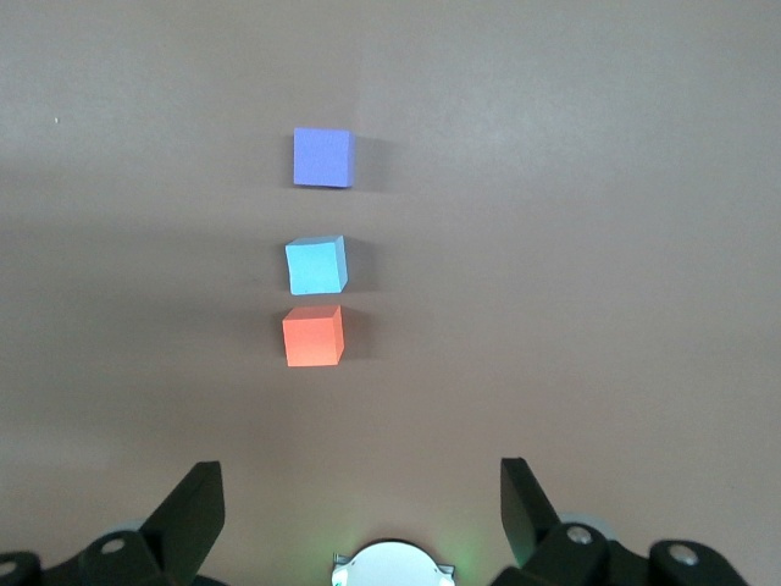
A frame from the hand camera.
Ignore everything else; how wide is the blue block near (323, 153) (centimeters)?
roughly 6.4 cm
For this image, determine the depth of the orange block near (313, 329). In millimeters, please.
roughly 568 mm
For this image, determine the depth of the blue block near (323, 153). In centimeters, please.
roughly 51.4 cm
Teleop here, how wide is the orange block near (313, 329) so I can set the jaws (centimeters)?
roughly 7.0 cm
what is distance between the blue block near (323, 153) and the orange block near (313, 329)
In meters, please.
roughly 0.204 m
